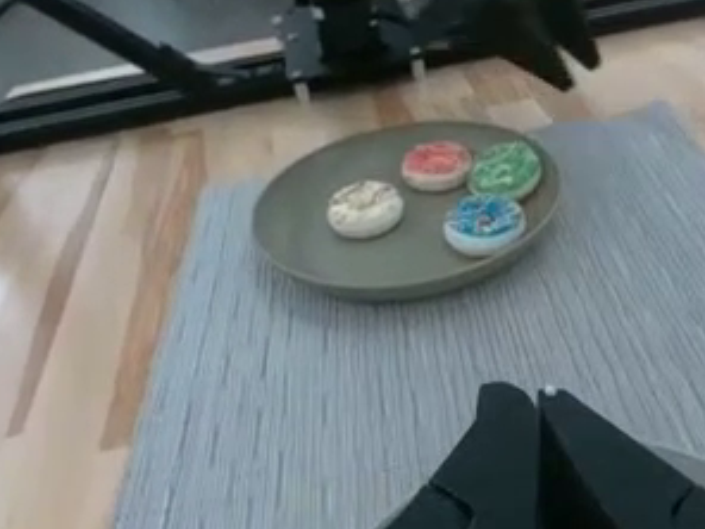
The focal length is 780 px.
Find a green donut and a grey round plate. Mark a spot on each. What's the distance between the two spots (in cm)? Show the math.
Green donut: pixel (508, 167), depth ≈ 50.4 cm
Grey round plate: pixel (401, 265), depth ≈ 46.3 cm
Gap across the image ≈ 9.3 cm
Depth gap = 50.4 − 46.3 = 4.1 cm
Total distance = √(gap across the image² + depth gap²) = √(9.3² + 4.1²) = 10.2 cm
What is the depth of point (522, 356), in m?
0.394
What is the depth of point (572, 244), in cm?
46.9
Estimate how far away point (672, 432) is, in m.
0.343
